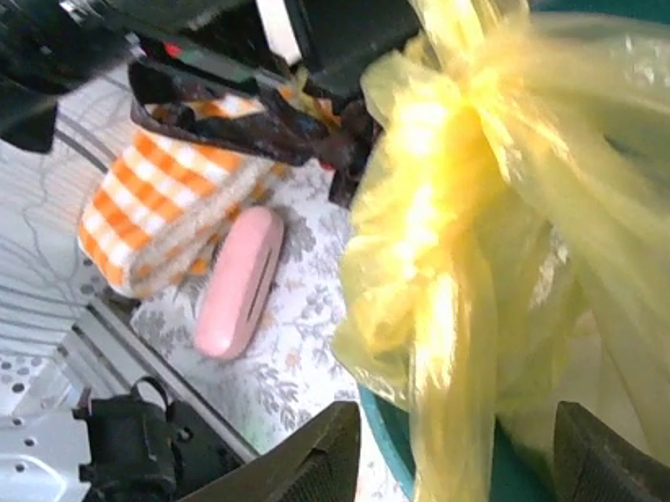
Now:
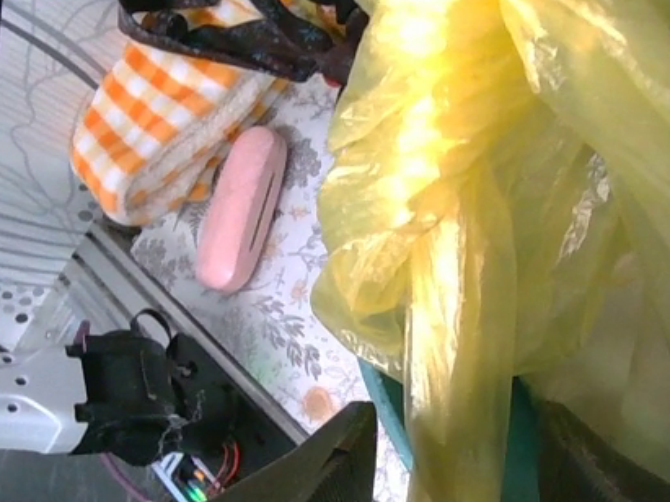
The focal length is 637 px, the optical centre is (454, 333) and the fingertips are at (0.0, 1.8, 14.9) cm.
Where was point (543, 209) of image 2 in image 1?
[517, 268]
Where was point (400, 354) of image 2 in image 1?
[404, 385]
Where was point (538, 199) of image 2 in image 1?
[512, 261]
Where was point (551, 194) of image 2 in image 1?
[522, 257]
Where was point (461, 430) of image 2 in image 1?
[456, 445]
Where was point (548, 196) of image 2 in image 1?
[520, 258]
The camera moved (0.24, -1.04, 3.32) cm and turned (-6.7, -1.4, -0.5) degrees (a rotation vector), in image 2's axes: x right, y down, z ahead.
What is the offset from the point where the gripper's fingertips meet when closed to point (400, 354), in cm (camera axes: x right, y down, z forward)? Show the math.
In image 1: (404, 385)
Lens distortion: small
With the camera's turn undone = (404, 385) rotated by (6.7, 1.4, 0.5) degrees = (420, 310)
Parallax in y = 310 - 354 = -44 px
Pixels from centre = 310 - 333 = -23 px
Depth = (focal length * move down - pixels from centre * move ahead) / parallax = (637 * (-1.04) - (-23) * 3.32) / (-44) = (-662.48 - (-76.36)) / (-44) = -586.12 / (-44) = 13.3 cm
Right of the camera = (x - centre x) * depth / focal length = (400 - 454) * 13.3 / 637 = -1.1 cm
Down from the camera = (y - centre y) * depth / focal length = (354 - 333) * 13.3 / 637 = 0.4 cm
From the fingertips = (right, down, depth) - fingertips = (-1.1, 0.4, 13.3) - (0.0, 1.8, 14.9) = (-1.1, -1.4, -1.6) cm
Is that point where the fingertips would close? no
